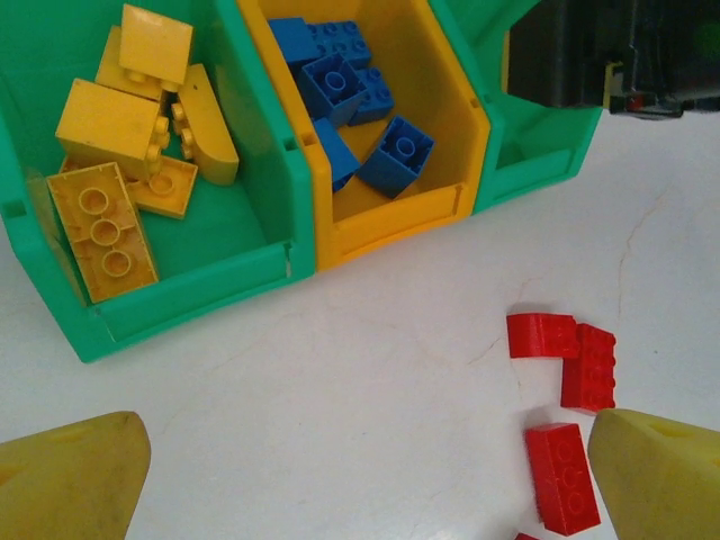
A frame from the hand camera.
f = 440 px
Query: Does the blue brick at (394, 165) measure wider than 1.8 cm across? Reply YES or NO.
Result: YES
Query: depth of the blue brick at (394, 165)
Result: It's roughly 27.3 cm from the lens.
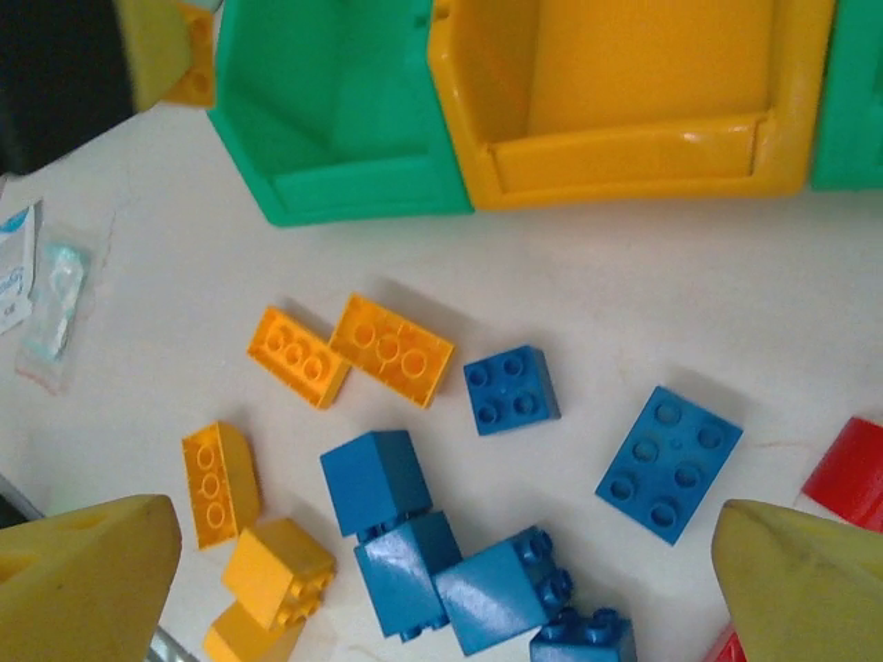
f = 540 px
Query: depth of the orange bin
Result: It's roughly 24.6 cm from the lens.
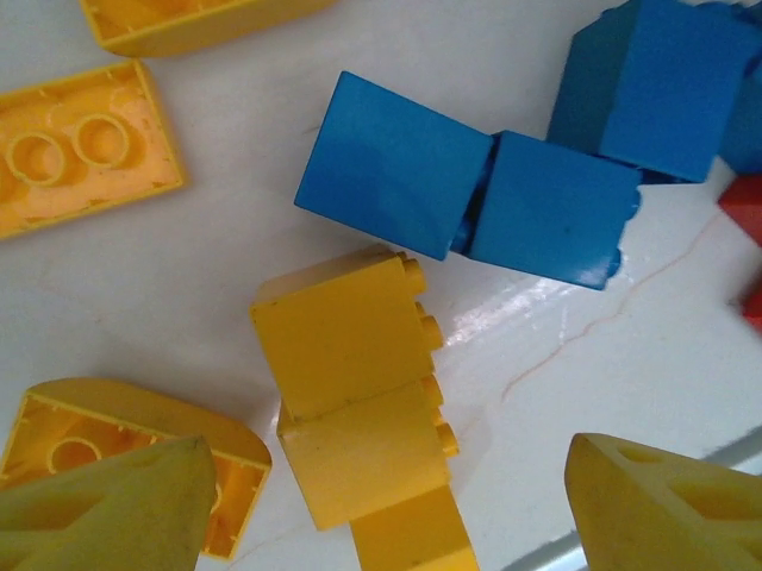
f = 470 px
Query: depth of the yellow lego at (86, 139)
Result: It's roughly 11.7 cm from the lens.
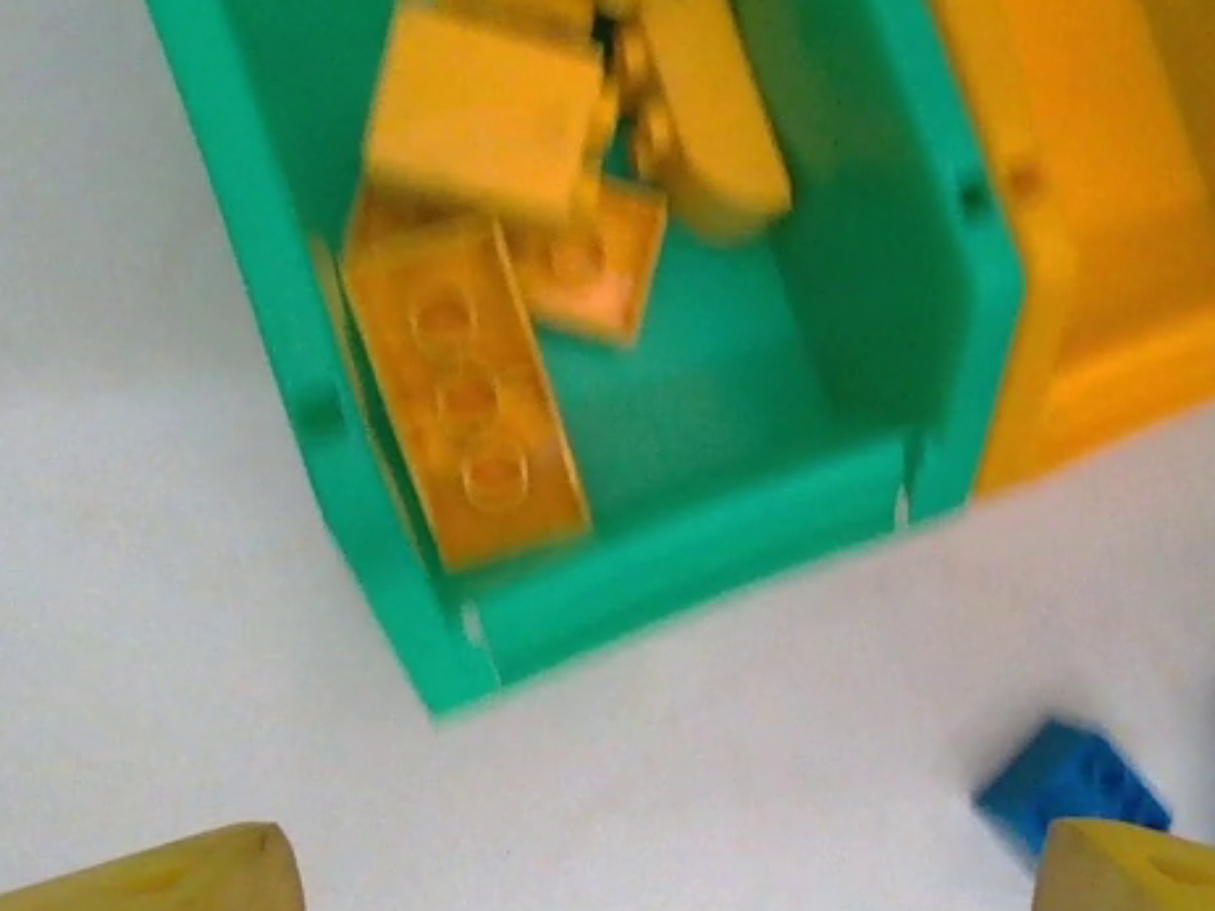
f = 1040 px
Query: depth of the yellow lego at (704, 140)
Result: It's roughly 21.0 cm from the lens.
